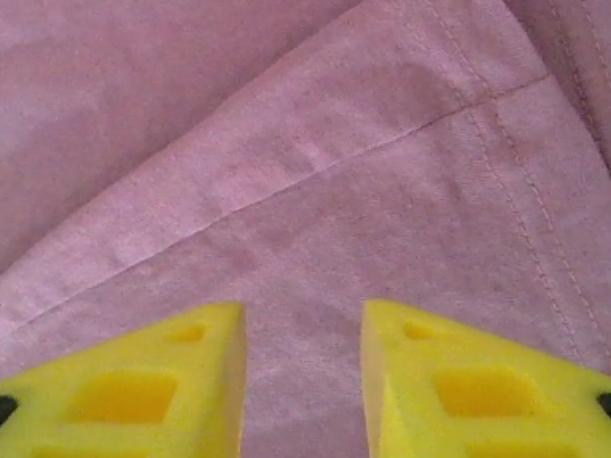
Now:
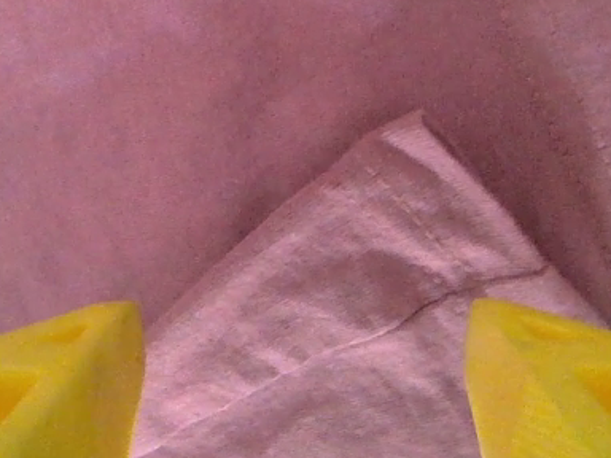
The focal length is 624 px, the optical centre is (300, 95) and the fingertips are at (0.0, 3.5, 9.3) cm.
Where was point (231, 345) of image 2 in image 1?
[280, 136]
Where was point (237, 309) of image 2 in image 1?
[291, 102]
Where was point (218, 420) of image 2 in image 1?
[254, 214]
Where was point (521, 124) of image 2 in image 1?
out of view
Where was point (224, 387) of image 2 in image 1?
[267, 175]
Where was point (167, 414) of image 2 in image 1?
[216, 195]
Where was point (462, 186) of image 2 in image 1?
[489, 8]
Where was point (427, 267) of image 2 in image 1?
[451, 81]
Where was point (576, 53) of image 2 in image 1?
out of view
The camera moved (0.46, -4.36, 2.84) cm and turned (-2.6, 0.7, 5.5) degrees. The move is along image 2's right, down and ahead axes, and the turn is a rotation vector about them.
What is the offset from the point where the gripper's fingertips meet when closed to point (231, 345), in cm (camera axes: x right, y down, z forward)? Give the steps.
In image 1: (280, 136)
Lens distortion: small
Without the rotation = (280, 136) rotated by (2.6, -0.7, -5.5) degrees = (275, 110)
Shift in y = 110 - 345 = -235 px
Pixels from centre = 110 - 95 = 15 px
Depth = (focal length * move down - pixels from centre * move ahead) / shift = (624 * (-4.36) - 15 * 2.84) / (-235) = (-2720.64 - 42.6) / (-235) = -2763.24 / (-235) = 11.8 cm
Right of the camera = (x - centre x) * depth / focal length = (231 - 300) * 11.8 / 624 = -1.3 cm
Down from the camera = (y - centre y) * depth / focal length = (345 - 95) * 11.8 / 624 = 4.7 cm
From the fingertips = (right, down, depth) - fingertips = (-1.3, 4.7, 11.8) - (0.0, 3.5, 9.3) = (-1.3, 1.2, 2.5) cm
Would closing now pinch that exact spot? no
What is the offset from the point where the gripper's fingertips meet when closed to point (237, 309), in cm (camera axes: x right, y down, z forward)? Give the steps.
In image 1: (291, 102)
Lens distortion: small
Without the rotation = (291, 102) rotated by (2.6, -0.7, -5.5) degrees = (283, 75)
Shift in y = 75 - 309 = -234 px
Pixels from centre = 75 - 95 = -20 px
Depth = (focal length * move down - pixels from centre * move ahead) / shift = (624 * (-4.36) - (-20) * 2.84) / (-234) = (-2720.64 - (-56.8)) / (-234) = -2663.84 / (-234) = 11.4 cm
Right of the camera = (x - centre x) * depth / focal length = (237 - 300) * 11.4 / 624 = -1.2 cm
Down from the camera = (y - centre y) * depth / focal length = (309 - 95) * 11.4 / 624 = 3.9 cm
From the fingertips = (right, down, depth) - fingertips = (-1.2, 3.9, 11.4) - (0.0, 3.5, 9.3) = (-1.2, 0.4, 2.1) cm
Would closing now pinch that exact spot? no
